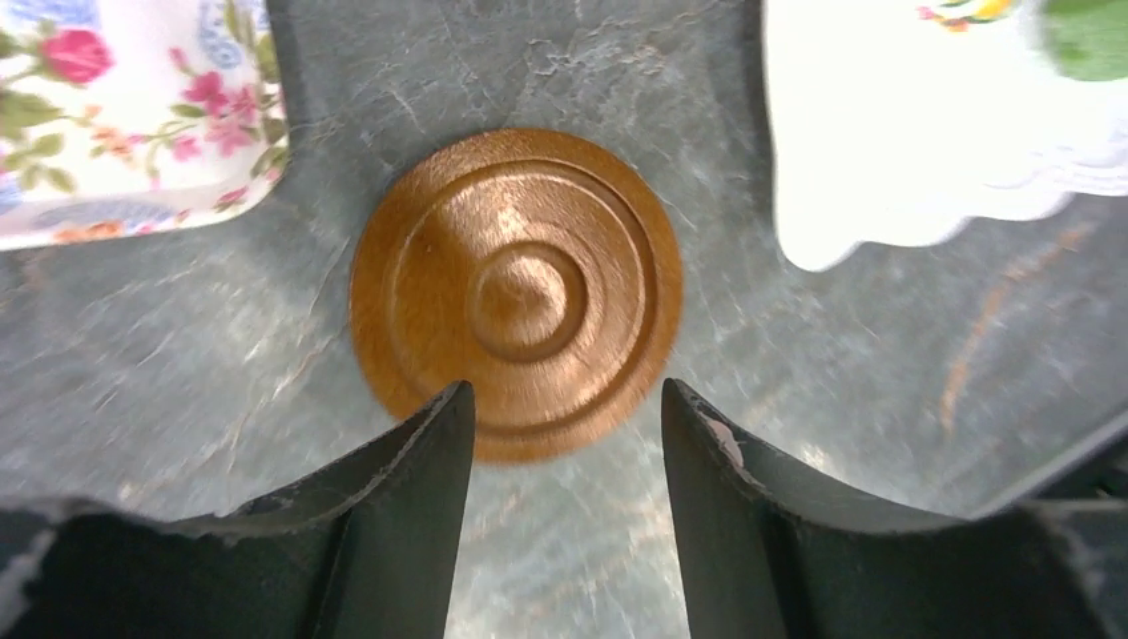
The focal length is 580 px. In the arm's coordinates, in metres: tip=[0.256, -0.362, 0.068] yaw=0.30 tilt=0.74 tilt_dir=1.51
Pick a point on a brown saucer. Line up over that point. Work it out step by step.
Brown saucer: pixel (519, 265)
Going straight down, the gripper lands at: (525, 352)
Error right in the image ≈ -0.002 m
Error up in the image ≈ 0.029 m
Image right, in the arm's axes = (cos(yaw), sin(yaw)) = (cos(0.30), sin(0.30)) = (0.955, 0.296)
Image up, in the arm's axes = (-sin(yaw), cos(yaw)) = (-0.296, 0.955)
Move = error right × image right + error up × image up = -0.002 × (0.955, 0.296) + 0.029 × (-0.296, 0.955) = (-0.010, 0.027) m
Target = tip + move = (0.256, -0.362) + (-0.010, 0.027) = (0.246, -0.335) m
Length of the move = √((-0.010)² + 0.027²) = 0.029 m
Already lined up (within 0.02 m)? 0.029 ≥ 0.02, so no
